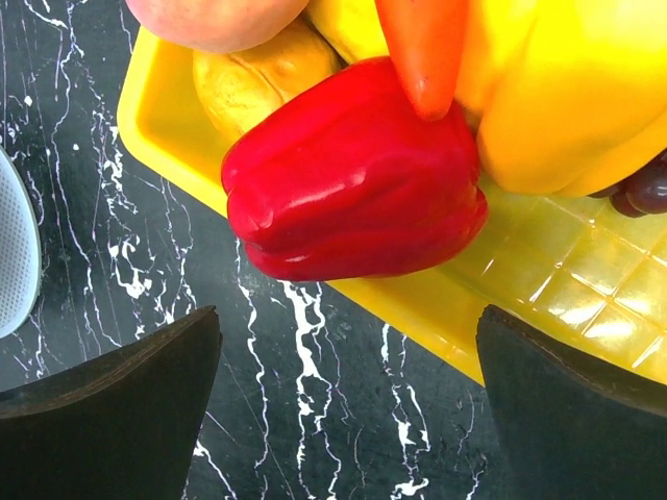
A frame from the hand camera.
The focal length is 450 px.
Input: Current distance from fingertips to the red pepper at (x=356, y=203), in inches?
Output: The gap is 1.4 in.
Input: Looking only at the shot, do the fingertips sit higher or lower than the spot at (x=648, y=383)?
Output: The fingertips are higher in the shot.
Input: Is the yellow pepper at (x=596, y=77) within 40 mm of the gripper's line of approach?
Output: no
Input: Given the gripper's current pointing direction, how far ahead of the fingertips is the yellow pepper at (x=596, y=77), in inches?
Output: 0.7 in in the pointing direction.
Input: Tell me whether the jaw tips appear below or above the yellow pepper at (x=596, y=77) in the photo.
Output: The jaw tips appear below the yellow pepper at (x=596, y=77) in the photo.
